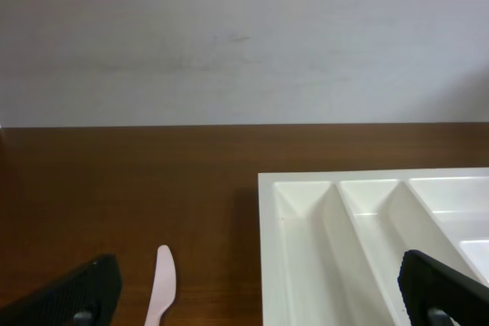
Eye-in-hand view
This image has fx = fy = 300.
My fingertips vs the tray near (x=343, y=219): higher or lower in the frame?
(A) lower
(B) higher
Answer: (A) lower
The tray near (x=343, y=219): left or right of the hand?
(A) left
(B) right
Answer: (B) right
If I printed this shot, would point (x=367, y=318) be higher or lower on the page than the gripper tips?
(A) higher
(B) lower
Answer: (B) lower
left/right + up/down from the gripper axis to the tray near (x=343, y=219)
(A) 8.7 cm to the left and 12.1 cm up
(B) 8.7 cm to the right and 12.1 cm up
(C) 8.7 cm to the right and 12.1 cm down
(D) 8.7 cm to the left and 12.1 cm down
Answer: (C) 8.7 cm to the right and 12.1 cm down
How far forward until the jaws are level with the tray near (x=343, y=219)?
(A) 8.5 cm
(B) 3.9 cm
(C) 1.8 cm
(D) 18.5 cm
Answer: (D) 18.5 cm
